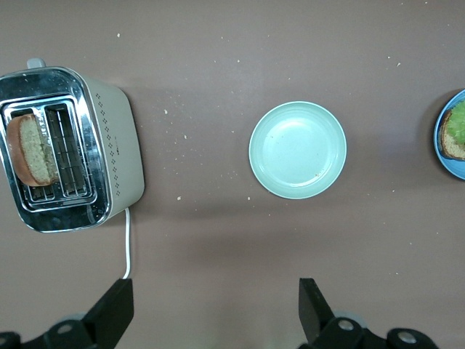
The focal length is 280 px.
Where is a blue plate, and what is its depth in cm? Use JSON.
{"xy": [298, 147], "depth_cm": 58.8}
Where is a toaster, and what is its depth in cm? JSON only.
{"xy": [83, 114], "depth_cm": 41.0}
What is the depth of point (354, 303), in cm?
64.4
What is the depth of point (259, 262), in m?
0.63
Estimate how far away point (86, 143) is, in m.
0.41
